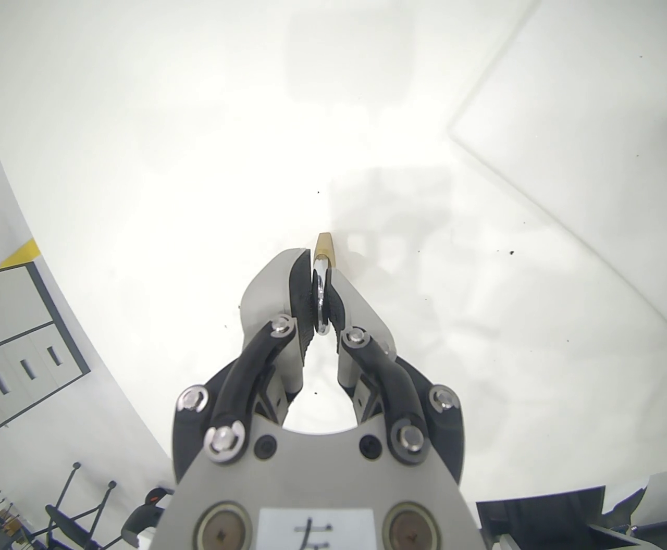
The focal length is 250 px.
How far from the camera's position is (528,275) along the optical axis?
14.4 cm

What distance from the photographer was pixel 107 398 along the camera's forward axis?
1.425 m

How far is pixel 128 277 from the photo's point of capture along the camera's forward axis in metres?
0.216

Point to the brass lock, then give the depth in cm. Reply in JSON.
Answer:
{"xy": [325, 246], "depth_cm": 15.0}

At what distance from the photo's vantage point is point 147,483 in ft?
5.543

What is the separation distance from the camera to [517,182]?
0.425 ft

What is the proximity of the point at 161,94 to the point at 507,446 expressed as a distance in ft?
1.196

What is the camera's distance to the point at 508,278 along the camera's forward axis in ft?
0.483

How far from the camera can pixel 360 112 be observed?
13.6cm

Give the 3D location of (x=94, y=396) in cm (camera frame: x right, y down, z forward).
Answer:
(-144.1, 76.6, 146.2)

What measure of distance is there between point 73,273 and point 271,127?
24.7cm

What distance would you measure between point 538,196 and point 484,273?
5.0 centimetres

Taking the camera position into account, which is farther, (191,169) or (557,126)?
(191,169)

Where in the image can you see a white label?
(315, 532)

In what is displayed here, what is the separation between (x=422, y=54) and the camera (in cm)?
12.1

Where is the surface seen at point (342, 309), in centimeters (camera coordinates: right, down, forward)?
(0.7, 1.4, 9.8)

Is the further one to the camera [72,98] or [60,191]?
[60,191]

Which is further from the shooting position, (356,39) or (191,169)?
(191,169)

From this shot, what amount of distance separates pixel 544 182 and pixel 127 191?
276 mm
